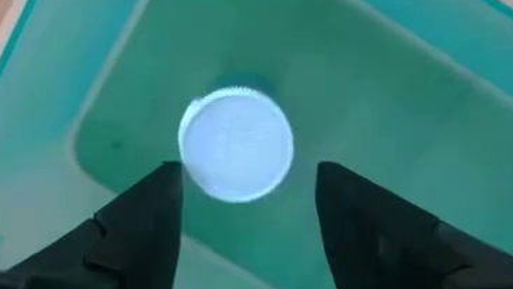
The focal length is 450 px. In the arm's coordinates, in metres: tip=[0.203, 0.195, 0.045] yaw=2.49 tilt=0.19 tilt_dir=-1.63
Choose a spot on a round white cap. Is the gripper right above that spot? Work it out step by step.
Round white cap: pixel (236, 143)
Spot straight below the gripper: (258, 184)
Gap right in the image ≈ -0.006 m
Gap up in the image ≈ 0.011 m
Image right, in the arm's axes = (cos(yaw), sin(yaw)) = (cos(2.49), sin(2.49)) = (-0.795, 0.606)
Image up, in the arm's axes = (-sin(yaw), cos(yaw)) = (-0.606, -0.795)
Move = gap right · image right + gap up · image up = -0.006 · (-0.795, 0.606) + 0.011 · (-0.606, -0.795) = (-0.002, -0.012) m
New position = tip + move = (0.203, 0.195) + (-0.002, -0.012) = (0.201, 0.183) m
Length of the move = √((-0.002)² + (-0.012)²) = 0.012 m
Lined up (within 0.02 m)? 0.012 < 0.02, so yes
